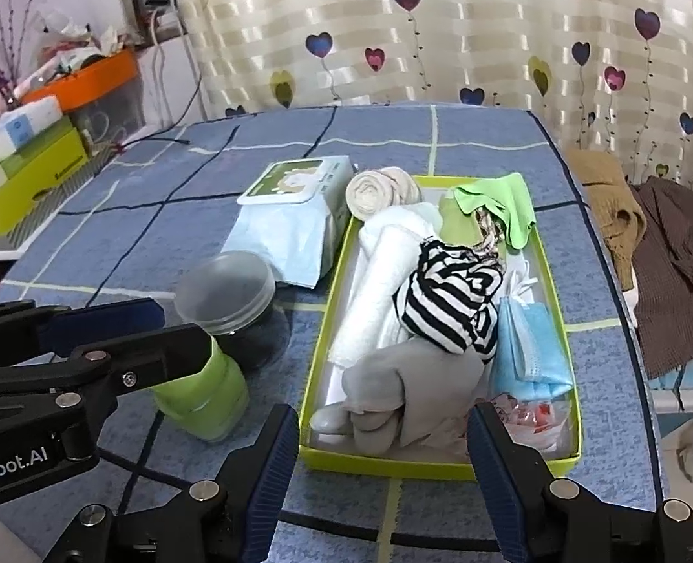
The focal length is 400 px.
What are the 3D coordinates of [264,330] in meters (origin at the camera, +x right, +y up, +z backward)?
(-0.056, -0.032, -0.262)

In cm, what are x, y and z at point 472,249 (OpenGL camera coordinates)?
(9.2, 2.5, -28.2)

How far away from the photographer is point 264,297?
0.822 ft

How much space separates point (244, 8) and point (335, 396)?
27.88 inches

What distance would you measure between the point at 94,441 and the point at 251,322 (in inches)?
6.55

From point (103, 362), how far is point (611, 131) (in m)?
0.875

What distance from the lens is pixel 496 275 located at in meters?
0.244

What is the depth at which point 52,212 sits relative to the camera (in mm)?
586

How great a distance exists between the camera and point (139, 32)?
701mm

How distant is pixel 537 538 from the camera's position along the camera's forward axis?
0.059m

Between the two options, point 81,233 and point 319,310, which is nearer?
point 319,310

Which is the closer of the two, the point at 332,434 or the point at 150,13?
the point at 332,434

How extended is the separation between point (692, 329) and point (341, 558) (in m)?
0.734

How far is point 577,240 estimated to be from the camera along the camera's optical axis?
318mm

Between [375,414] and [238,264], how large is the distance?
0.477 feet

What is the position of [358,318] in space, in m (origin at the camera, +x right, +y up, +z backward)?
(0.007, -0.023, -0.248)

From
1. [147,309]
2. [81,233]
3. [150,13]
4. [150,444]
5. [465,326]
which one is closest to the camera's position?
[147,309]

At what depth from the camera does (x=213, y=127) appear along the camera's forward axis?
0.688 meters

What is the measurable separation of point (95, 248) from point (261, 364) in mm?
328

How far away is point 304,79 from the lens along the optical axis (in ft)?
2.154

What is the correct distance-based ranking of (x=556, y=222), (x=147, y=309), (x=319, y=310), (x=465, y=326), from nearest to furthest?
(x=147, y=309), (x=465, y=326), (x=319, y=310), (x=556, y=222)

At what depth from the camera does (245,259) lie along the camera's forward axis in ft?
0.899

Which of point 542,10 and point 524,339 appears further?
point 542,10
